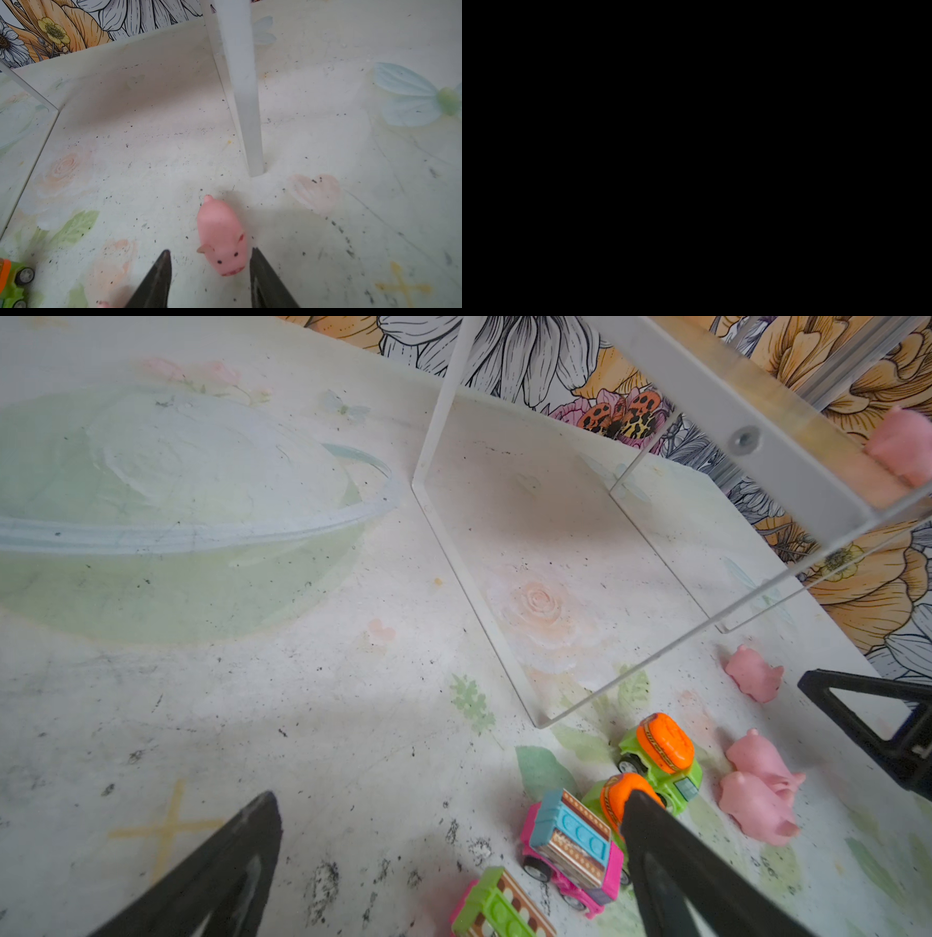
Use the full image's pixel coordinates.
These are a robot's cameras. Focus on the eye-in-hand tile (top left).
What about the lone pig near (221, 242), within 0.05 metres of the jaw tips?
Yes.

